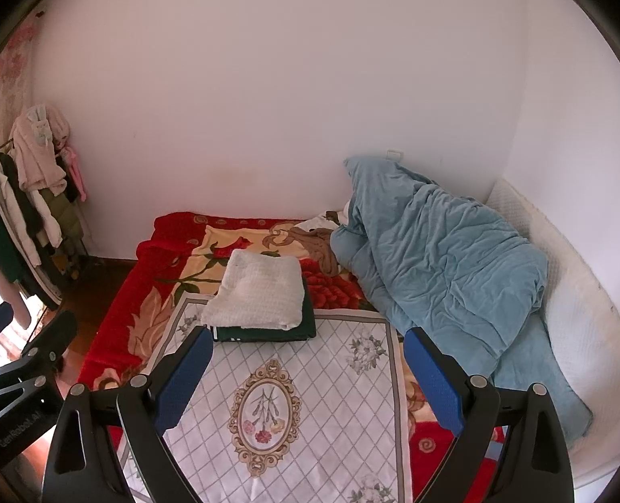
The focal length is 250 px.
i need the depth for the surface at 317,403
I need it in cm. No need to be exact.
About 77 cm
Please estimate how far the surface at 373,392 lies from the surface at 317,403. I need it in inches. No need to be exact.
About 9 in
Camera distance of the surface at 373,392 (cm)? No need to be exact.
About 82 cm
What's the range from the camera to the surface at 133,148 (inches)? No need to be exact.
About 43 in
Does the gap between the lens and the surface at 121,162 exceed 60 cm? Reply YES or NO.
YES
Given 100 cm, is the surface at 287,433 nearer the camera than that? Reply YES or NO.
YES
